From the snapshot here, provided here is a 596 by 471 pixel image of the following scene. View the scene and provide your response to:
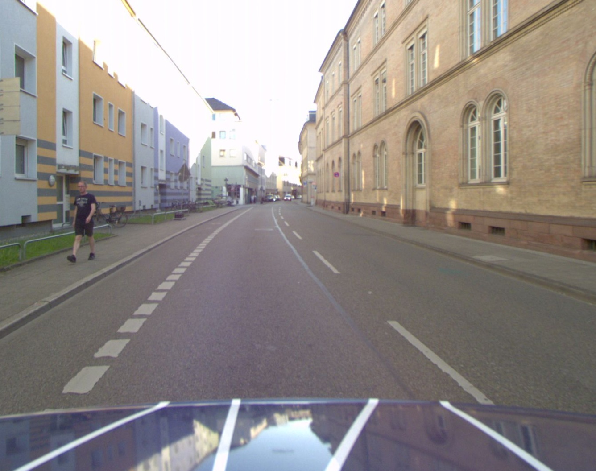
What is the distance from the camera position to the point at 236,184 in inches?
2461

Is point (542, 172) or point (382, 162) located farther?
point (382, 162)

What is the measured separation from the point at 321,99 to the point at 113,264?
42.0 meters

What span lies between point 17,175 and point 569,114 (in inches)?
605

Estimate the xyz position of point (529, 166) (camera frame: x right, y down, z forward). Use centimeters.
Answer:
(586, -186, 1150)

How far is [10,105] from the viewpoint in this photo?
20.1ft

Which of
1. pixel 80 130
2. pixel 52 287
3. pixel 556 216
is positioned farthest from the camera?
pixel 80 130

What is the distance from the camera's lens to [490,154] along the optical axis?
44.0 feet

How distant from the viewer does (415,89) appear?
60.7ft

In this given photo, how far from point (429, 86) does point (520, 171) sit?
664cm

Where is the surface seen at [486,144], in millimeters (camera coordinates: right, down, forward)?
(5681, -2888, 13398)

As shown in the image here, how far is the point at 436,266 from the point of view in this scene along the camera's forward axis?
10.4 m

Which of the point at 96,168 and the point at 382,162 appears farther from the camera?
the point at 382,162

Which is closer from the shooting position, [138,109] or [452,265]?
[452,265]

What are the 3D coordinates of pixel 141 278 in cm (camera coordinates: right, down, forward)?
(-322, 86, 797)

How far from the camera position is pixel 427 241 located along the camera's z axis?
14444 millimetres

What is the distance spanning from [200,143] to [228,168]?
21476 millimetres

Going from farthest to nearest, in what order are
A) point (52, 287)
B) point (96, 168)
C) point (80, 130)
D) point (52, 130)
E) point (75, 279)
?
1. point (96, 168)
2. point (80, 130)
3. point (52, 130)
4. point (75, 279)
5. point (52, 287)

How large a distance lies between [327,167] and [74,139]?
90.9ft

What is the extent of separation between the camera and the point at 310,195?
65.8m

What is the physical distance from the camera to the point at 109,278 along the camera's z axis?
7831mm

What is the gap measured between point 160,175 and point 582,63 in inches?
967

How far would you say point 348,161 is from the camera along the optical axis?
1247 inches
